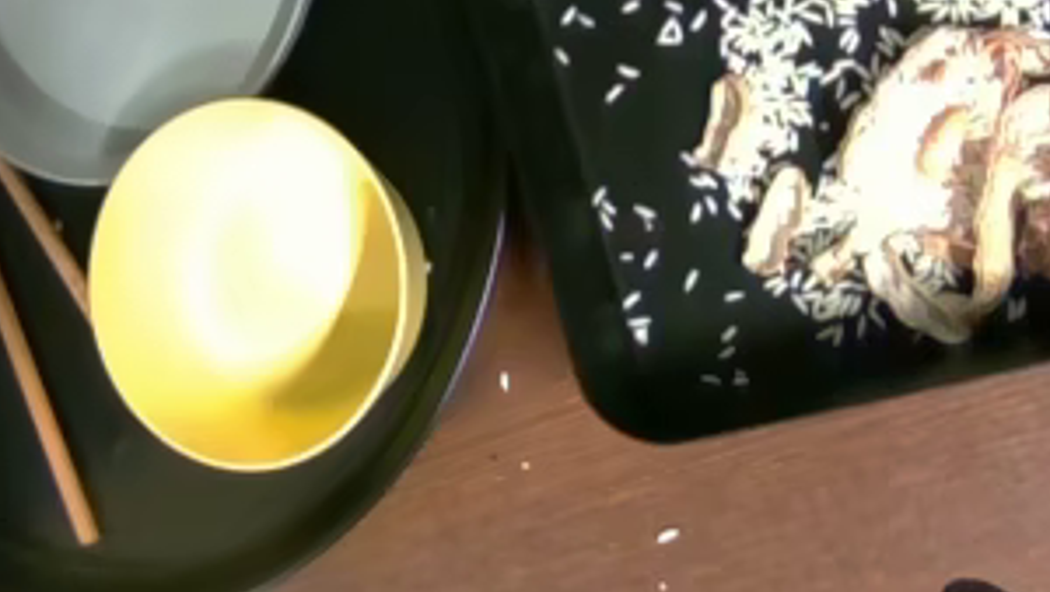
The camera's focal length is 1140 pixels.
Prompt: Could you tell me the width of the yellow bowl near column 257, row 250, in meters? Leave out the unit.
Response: 0.116

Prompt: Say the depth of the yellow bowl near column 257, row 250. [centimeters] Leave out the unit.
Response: 41.3

